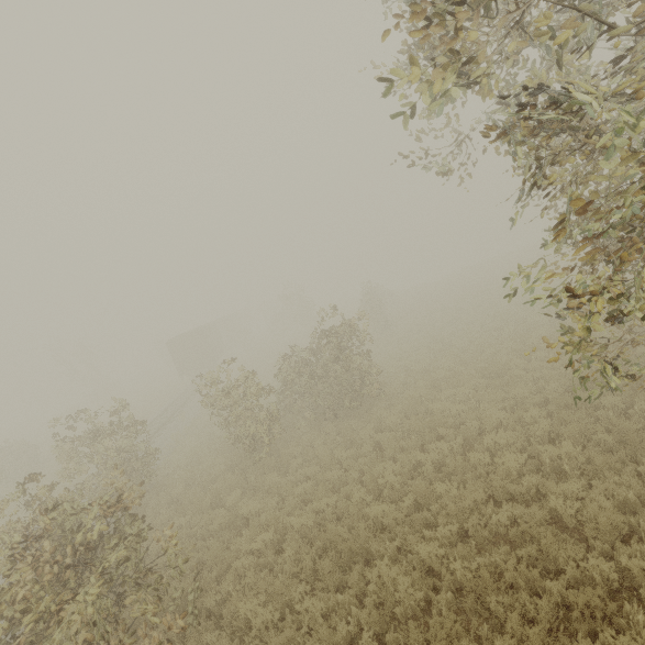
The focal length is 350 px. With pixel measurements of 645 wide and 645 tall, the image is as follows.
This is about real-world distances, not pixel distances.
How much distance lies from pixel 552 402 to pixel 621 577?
537 centimetres

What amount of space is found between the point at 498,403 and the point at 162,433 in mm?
18798

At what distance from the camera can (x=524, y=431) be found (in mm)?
9606

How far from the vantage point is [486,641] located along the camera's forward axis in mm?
5397

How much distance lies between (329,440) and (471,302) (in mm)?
17778

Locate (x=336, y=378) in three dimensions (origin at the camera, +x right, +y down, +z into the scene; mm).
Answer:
(595, 2341, 14443)

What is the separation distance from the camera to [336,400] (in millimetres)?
14959

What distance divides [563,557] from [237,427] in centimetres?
1036

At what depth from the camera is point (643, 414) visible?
28.8ft

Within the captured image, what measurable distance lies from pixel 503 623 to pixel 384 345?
18363 millimetres

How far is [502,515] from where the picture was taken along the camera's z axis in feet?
23.9

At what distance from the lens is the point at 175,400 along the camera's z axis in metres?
29.4

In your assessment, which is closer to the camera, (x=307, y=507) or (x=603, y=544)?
(x=603, y=544)

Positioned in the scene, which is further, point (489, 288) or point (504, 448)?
point (489, 288)

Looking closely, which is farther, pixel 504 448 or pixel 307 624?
pixel 504 448

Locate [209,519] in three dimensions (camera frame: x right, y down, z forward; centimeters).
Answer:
(-351, 614, 1095)

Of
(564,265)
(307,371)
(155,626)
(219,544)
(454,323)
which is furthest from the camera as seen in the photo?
(564,265)

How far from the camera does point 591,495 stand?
22.0 feet

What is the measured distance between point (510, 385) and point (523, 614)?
26.7 feet

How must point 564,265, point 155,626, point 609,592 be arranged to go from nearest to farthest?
point 609,592 < point 155,626 < point 564,265
